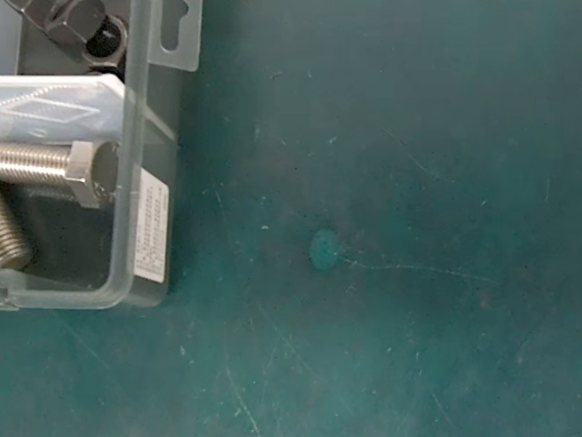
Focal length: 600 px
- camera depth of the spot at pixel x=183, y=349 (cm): 24.4
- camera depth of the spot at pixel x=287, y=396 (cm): 23.2
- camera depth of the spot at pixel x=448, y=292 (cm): 22.8
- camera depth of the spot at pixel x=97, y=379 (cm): 24.9
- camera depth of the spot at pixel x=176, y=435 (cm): 23.7
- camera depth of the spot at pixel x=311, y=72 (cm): 26.1
